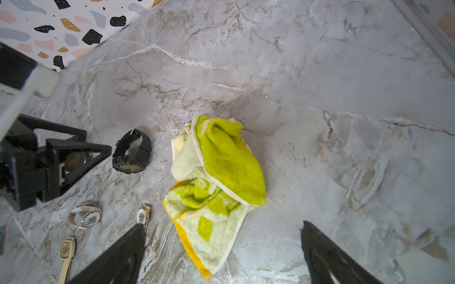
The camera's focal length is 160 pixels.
[request] To drag the black watch away from the centre of the photo, which way should it be pulled, left or right?
a) left
b) right
[reply] a
[request] Is the gripper's horizontal pixel coordinate smaller or larger than the black watch's, when x is measured from the left edge of the camera image?
a) larger
b) smaller
[reply] a
